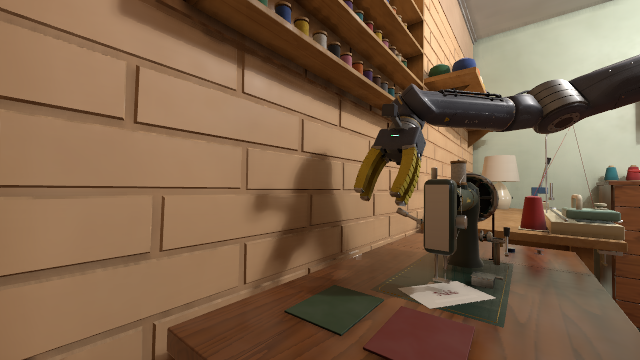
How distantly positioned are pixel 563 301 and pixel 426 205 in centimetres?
24.4

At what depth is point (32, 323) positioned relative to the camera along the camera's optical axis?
0.257 metres

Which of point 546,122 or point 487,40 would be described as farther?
point 487,40

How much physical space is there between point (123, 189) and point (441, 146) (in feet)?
5.058

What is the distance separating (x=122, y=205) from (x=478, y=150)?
8.867 feet

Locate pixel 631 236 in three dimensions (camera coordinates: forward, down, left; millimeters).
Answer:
(1567, 340, -1875)

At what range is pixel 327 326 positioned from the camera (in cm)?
30.8

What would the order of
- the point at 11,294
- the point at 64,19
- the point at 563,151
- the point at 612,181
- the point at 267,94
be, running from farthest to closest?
the point at 563,151 > the point at 612,181 > the point at 267,94 > the point at 64,19 > the point at 11,294

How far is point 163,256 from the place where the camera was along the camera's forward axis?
35.3cm

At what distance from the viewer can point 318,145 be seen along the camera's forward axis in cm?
61.3

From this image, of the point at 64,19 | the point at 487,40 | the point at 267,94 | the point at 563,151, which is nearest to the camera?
the point at 64,19

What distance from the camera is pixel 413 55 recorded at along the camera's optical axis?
1.016 metres

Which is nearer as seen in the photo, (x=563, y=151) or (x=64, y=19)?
(x=64, y=19)

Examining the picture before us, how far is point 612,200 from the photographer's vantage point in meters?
1.632

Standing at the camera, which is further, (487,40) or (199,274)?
(487,40)

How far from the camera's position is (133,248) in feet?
1.057

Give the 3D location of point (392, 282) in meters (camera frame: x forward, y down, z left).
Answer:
(0.464, 0.183, -0.129)

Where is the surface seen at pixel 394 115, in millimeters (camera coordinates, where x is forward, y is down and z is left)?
(475, -118, -136)

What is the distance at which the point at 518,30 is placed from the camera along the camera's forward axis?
88.23 inches

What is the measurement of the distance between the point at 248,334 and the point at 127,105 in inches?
12.24

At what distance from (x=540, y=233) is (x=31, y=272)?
4.083 ft

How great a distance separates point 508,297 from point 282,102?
0.516 meters

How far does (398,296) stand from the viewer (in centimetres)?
40.4
